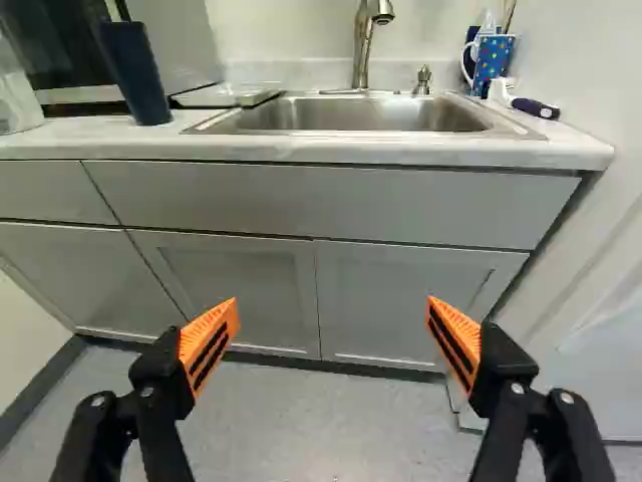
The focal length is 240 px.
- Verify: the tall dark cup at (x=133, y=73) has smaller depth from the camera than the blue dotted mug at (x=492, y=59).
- Yep
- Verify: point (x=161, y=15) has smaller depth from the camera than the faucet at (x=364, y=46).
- Yep
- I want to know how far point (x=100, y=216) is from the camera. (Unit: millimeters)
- Approx. 503mm
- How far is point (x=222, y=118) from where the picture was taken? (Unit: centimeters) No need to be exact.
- Approx. 49cm
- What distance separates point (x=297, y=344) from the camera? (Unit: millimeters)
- Approx. 727mm
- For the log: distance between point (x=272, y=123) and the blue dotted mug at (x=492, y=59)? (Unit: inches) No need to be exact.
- Approx. 23in
